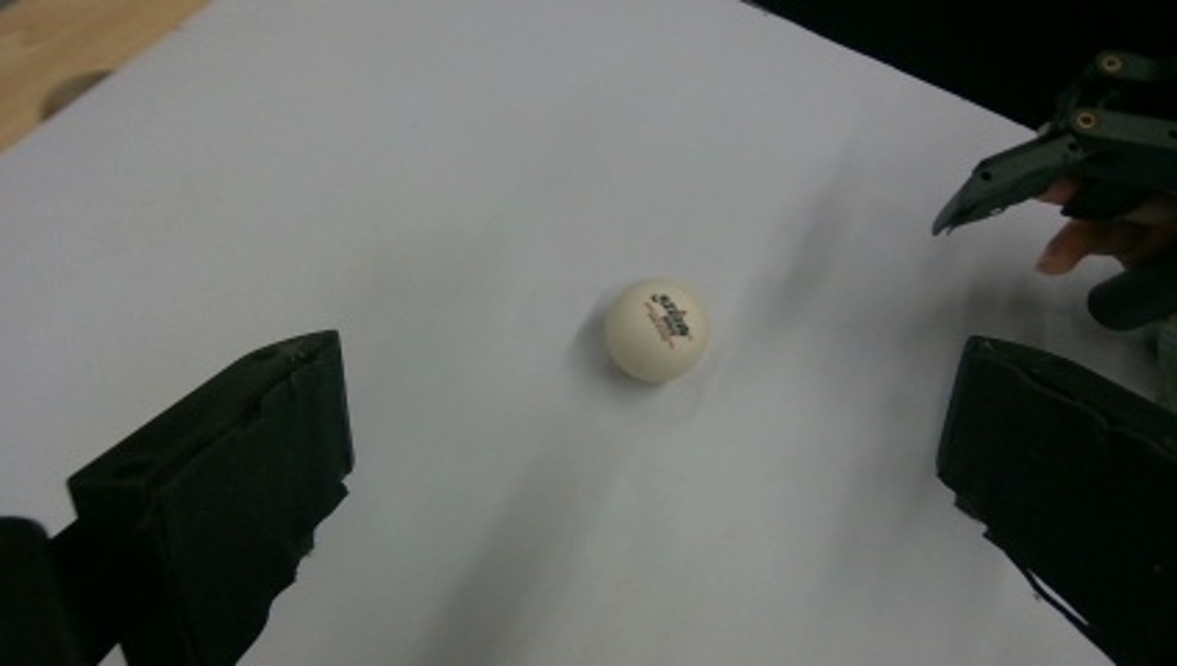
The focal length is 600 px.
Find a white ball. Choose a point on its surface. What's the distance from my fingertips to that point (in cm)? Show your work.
Where the fingertips would meet: at (639, 373), depth ≈ 11.4 cm
White ball: at (656, 320), depth ≈ 21.7 cm
Forward = object depth - fingertip depth = 21.7 - 11.4 = 10.3 cm
Right of the fingertips ≈ 1.5 cm
Down from the fingertips ≈ -1.2 cm
Straight-line distance = √(forward² + right² + down²) = √(10.3² + 1.5² + (-1.2)²) = 10.5 cm
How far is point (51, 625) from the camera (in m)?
0.05
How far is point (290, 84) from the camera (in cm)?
29.2
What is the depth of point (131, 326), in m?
0.23
